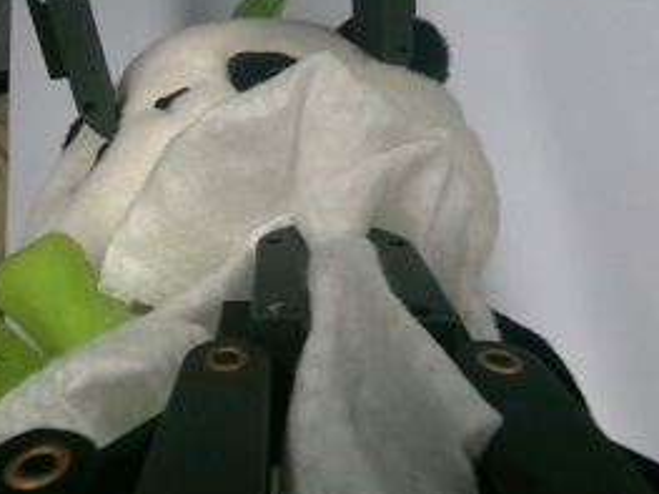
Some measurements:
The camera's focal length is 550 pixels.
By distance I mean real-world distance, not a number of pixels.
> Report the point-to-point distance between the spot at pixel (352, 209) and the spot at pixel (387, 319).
34 mm.
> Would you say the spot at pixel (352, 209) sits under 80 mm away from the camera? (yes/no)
No.
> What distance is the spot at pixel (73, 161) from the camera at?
145 mm.
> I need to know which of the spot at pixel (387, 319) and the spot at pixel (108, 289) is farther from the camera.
The spot at pixel (108, 289).
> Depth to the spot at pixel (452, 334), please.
81 mm.
